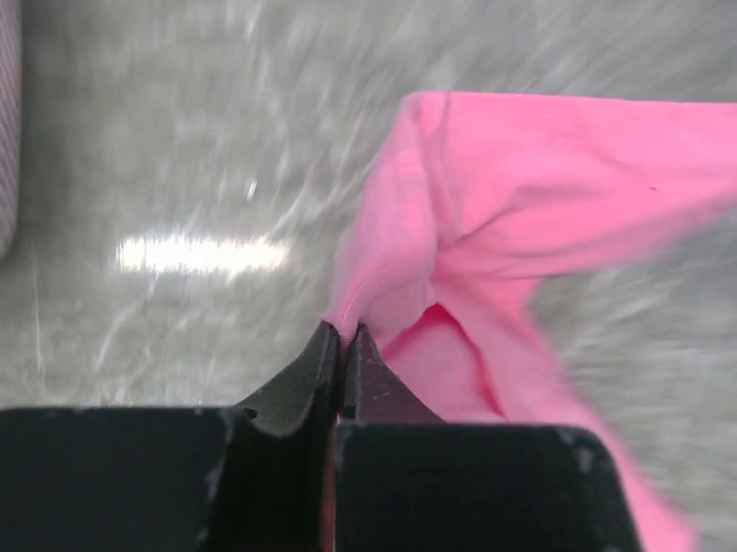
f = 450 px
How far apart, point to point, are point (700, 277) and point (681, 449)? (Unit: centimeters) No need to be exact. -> Best guess: 14 centimeters.
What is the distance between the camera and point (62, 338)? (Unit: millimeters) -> Point (62, 338) sits about 295 millimeters away.
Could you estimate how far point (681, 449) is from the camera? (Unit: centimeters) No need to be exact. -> I'd say 36 centimeters.
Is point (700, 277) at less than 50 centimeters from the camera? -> Yep
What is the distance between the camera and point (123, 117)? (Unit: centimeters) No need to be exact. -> 30 centimeters from the camera.
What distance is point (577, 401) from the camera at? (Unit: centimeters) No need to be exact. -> Approximately 35 centimeters.
